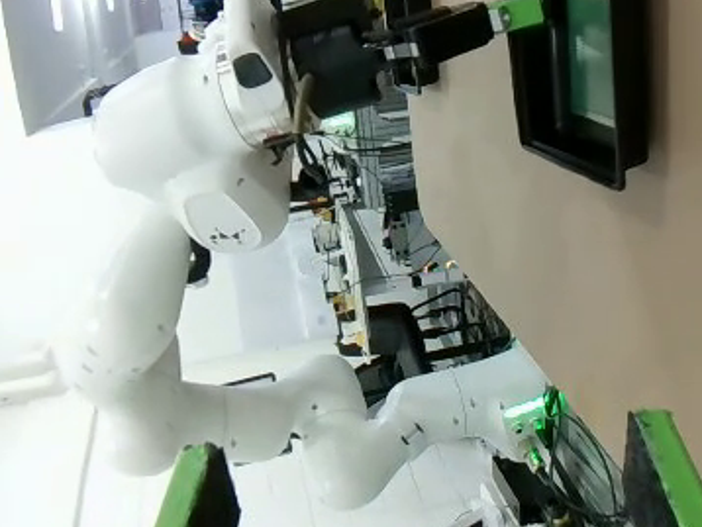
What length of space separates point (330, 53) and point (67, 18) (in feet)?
17.241

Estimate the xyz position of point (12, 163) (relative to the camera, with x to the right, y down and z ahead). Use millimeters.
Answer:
(-2074, -590, 3980)

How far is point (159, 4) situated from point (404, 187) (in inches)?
250.03

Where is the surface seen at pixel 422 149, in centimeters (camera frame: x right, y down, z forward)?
(10.2, -16.5, 101.8)

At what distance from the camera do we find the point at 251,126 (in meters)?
0.487

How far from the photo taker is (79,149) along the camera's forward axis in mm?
4064

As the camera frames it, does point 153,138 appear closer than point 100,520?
Yes

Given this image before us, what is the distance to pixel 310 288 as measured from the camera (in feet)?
9.294

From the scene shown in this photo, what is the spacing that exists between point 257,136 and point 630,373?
323 millimetres

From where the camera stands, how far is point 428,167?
1.002 metres

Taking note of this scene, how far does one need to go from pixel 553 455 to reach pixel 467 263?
367 millimetres

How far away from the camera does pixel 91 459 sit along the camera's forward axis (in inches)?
159.65

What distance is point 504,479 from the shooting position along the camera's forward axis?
1.248 m

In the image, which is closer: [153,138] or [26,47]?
[153,138]

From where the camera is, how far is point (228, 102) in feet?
1.563

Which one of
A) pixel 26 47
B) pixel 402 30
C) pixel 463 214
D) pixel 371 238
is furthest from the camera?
pixel 26 47

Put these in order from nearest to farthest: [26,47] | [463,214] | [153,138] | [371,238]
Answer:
[153,138] → [463,214] → [371,238] → [26,47]

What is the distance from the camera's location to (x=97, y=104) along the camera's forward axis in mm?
4386

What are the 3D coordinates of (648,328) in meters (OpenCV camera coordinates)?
(0.203, 0.045, 0.458)

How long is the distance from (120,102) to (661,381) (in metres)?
0.444

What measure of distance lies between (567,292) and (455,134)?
0.312 metres

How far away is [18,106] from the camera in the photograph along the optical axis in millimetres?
3865

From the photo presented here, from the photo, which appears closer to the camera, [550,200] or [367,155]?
[550,200]
